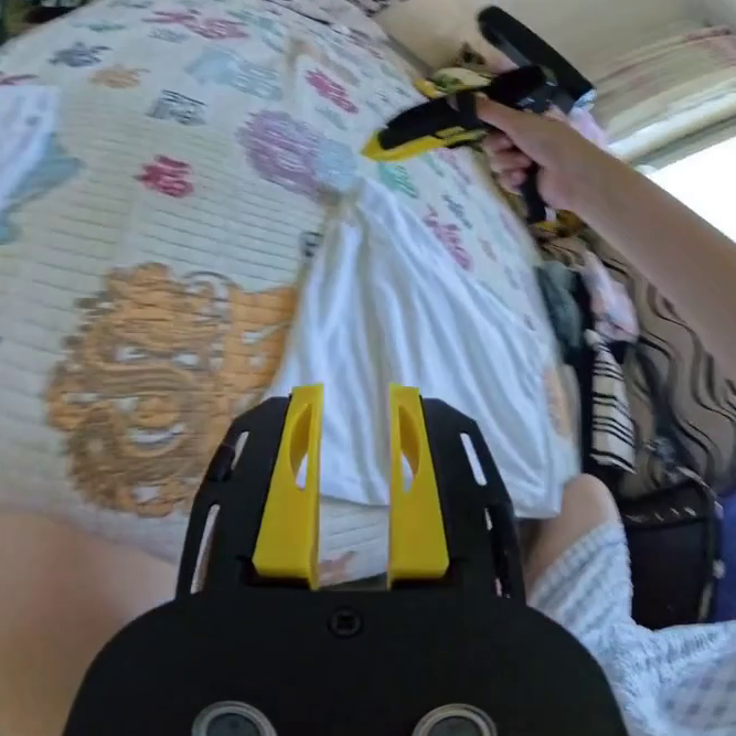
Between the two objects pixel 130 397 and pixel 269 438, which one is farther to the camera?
pixel 130 397

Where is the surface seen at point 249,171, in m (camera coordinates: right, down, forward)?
(-0.118, -0.202, 0.267)

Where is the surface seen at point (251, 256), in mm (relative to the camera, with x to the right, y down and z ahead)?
(-98, -95, 242)

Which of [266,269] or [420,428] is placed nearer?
[420,428]

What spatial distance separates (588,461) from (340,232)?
0.78 meters

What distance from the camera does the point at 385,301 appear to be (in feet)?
1.04

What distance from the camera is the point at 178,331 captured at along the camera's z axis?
0.19 meters

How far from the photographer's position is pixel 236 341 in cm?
21.3

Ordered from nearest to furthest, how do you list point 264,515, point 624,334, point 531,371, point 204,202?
point 264,515
point 204,202
point 531,371
point 624,334

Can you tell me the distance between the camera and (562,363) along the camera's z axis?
784 mm

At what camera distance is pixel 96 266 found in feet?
0.50

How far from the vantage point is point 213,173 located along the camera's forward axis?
0.24 metres

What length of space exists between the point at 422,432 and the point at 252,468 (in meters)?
0.05

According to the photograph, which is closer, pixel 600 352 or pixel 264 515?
pixel 264 515

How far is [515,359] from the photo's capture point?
50.3 centimetres

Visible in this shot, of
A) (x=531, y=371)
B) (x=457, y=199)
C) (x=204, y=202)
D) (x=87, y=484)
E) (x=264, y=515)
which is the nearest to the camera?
(x=264, y=515)

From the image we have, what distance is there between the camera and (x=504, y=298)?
0.59 metres

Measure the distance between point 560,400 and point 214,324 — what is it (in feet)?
2.42

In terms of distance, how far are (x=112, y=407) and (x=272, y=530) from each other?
151mm

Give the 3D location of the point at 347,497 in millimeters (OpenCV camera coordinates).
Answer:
(-16, 102, 233)

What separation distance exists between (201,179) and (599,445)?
91.7 centimetres

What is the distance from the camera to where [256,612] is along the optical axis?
0.144 feet

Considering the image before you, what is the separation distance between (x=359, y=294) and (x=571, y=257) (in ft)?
3.93
